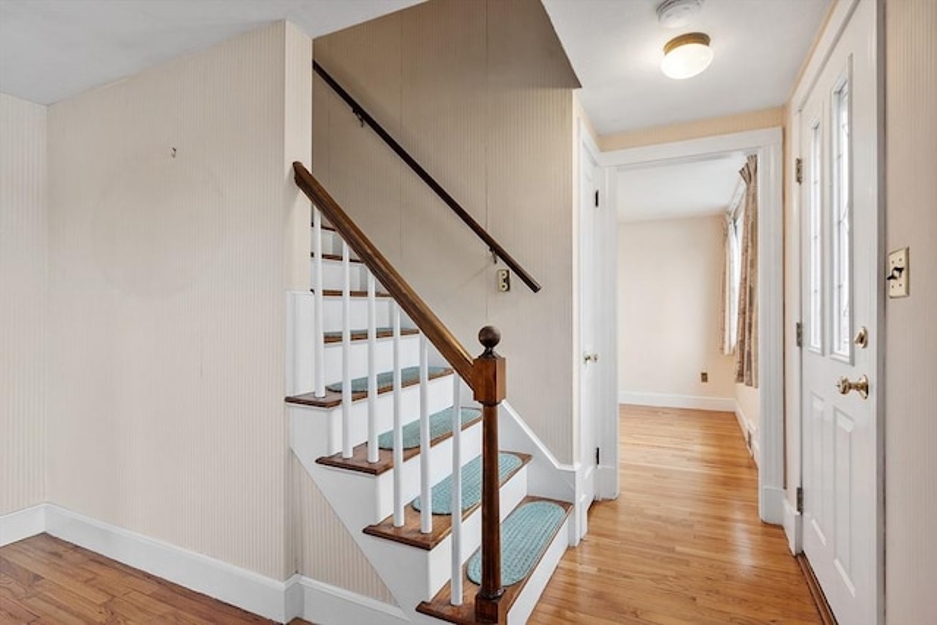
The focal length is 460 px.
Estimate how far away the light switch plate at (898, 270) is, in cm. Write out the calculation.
Edges: (897, 249), (897, 298)
Real size ≈ 12.6 cm
Size in the image = 298 − 249 = 49 px
Depth = focal length × real size / size in the image = 460 × 12.6 / 49 = 118.3 cm
